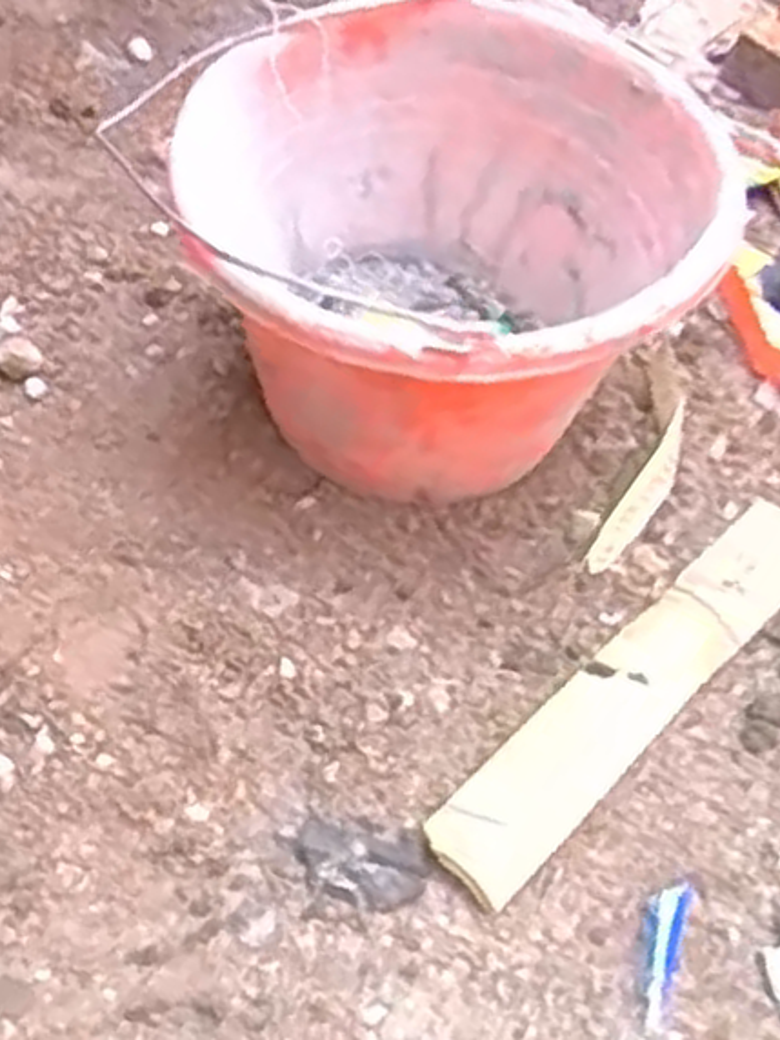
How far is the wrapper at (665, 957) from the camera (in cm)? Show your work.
Edge pixels: (685, 880), (647, 1033)
Real size ≈ 6.1 cm
Size in pixels = √((685 - 647)² + (1033 - 880)²) = 158 px
Focal length ≈ 1270 px
Depth = focal length · real size / size in pixels = 1270 · 6.1 / 158 = 49.0 cm
